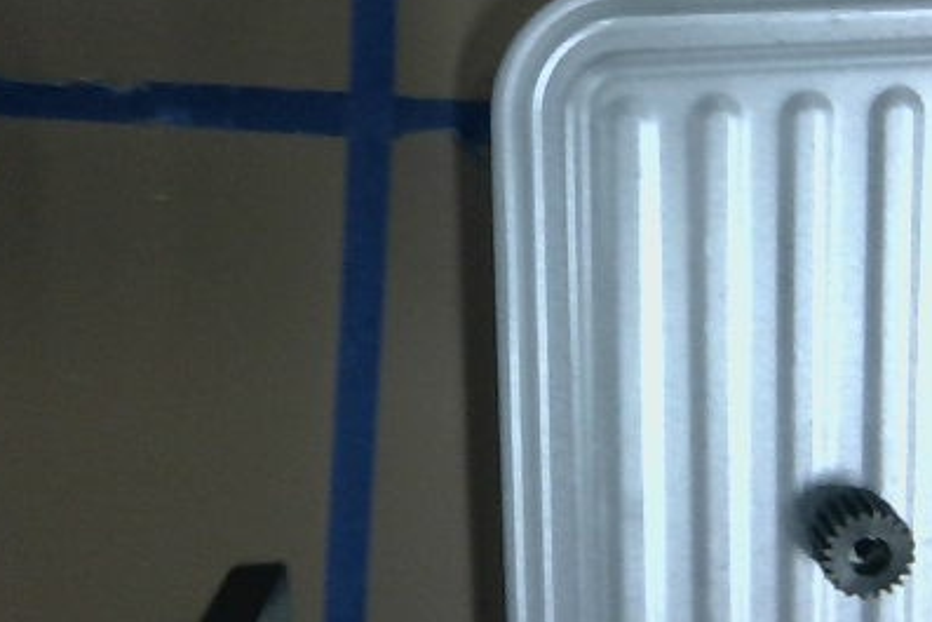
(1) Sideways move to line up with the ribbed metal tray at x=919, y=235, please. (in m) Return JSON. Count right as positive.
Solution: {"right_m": 0.075}
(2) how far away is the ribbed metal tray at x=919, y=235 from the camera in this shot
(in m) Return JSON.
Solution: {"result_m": 0.248}
